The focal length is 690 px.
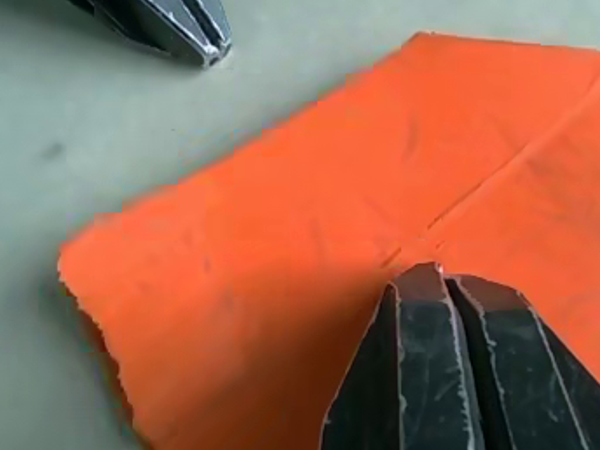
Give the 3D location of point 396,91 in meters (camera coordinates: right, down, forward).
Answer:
(0.018, -0.025, 0.126)

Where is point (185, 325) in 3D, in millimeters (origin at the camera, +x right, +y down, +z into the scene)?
(-17, 15, 106)

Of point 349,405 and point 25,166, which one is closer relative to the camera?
point 349,405

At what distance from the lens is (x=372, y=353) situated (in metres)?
0.07

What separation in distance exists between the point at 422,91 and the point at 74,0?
0.07 m

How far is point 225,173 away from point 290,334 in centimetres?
3.3

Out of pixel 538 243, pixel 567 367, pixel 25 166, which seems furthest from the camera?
pixel 25 166

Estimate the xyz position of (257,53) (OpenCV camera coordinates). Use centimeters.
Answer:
(-0.8, -3.4, 13.8)

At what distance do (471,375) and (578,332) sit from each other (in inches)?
1.42

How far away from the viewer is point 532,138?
111 mm

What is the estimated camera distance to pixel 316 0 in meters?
0.14

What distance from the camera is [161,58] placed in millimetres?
141

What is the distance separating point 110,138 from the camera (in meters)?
0.13

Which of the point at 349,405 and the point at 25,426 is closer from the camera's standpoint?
the point at 349,405

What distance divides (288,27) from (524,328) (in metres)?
0.09

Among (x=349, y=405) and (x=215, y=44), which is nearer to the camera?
(x=349, y=405)

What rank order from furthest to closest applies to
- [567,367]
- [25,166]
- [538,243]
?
[25,166] > [538,243] > [567,367]

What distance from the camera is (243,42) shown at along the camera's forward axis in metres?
0.14

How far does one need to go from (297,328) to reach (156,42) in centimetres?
6.8

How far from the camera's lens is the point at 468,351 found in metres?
0.07

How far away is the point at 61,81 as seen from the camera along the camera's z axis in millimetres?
141

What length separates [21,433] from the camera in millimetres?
109

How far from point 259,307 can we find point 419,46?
0.06m
